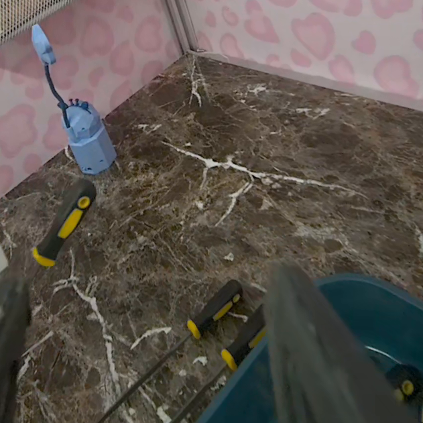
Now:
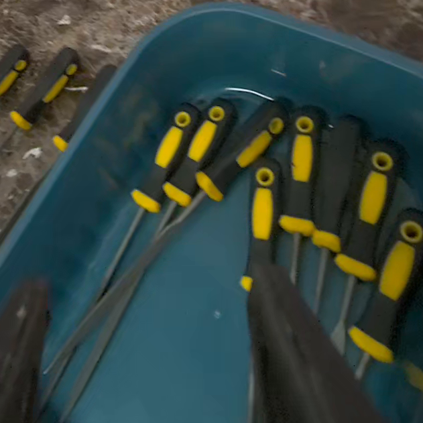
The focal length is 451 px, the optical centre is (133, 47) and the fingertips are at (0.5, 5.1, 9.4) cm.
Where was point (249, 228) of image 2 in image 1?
out of view
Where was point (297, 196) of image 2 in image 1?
out of view
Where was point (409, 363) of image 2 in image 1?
out of view
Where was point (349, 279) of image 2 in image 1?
out of view
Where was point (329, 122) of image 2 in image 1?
out of view
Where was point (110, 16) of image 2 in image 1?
[266, 262]
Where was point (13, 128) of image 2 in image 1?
[186, 335]
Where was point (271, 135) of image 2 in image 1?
[404, 394]
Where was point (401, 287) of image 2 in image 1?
out of view
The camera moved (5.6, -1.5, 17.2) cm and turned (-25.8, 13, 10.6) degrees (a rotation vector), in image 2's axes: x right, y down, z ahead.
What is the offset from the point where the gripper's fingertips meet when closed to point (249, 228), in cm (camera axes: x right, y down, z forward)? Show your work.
Same point in image 1: out of view, so can't triangulate
Depth by eye ~ 23.2 cm
Right of the camera ~ 6.0 cm
Down from the camera ~ 8.7 cm
Offset = (right, down, depth) - fingertips = (6.0, 8.7, 23.2) - (0.5, 5.1, 9.4) = (5.5, 3.6, 13.8) cm
Between the fingers? no
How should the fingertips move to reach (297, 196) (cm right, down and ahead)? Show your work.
Same point in image 1: out of view, so can't triangulate
Depth by eye ~ 22.5 cm
Right of the camera ~ 8.2 cm
Down from the camera ~ 7.0 cm
Offset = (right, down, depth) - fingertips = (8.2, 7.0, 22.5) - (0.5, 5.1, 9.4) = (7.7, 1.9, 13.1) cm
Between the fingers? no
